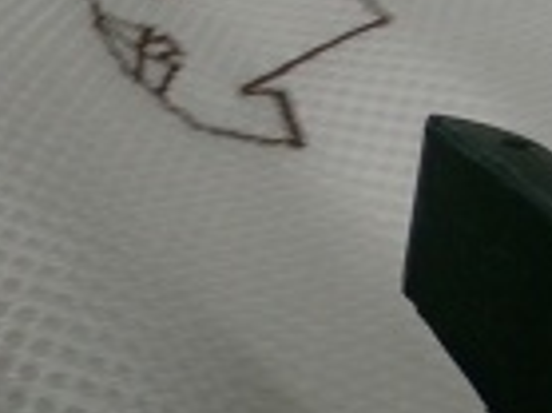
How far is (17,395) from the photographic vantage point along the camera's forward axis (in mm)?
122

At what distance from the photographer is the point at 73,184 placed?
14.6 cm

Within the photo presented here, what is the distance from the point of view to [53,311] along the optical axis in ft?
0.427

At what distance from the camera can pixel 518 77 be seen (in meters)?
0.193

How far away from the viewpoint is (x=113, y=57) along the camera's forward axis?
0.560 ft

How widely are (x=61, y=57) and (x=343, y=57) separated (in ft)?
0.196

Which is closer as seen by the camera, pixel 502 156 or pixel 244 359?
pixel 502 156

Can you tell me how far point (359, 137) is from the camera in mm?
176

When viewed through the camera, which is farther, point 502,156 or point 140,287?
point 140,287

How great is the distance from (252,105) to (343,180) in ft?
0.076

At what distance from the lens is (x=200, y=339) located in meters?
0.136

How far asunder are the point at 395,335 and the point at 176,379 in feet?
0.133

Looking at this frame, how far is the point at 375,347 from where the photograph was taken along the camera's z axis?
0.489 feet

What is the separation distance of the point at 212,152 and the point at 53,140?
3.0cm

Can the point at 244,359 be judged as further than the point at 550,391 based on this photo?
Yes

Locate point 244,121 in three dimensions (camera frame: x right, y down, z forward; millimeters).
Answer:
(-7, -17, 171)

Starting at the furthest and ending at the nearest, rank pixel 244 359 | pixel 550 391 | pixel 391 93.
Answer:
pixel 391 93
pixel 244 359
pixel 550 391

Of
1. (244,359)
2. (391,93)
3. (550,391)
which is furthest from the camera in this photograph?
(391,93)

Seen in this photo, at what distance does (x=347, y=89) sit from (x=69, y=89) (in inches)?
2.26

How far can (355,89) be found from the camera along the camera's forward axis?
0.183m

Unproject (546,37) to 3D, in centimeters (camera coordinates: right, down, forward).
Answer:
(5.7, -3.7, 20.1)

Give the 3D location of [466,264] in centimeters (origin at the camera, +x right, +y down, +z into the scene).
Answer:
(2.0, 0.6, 9.9)
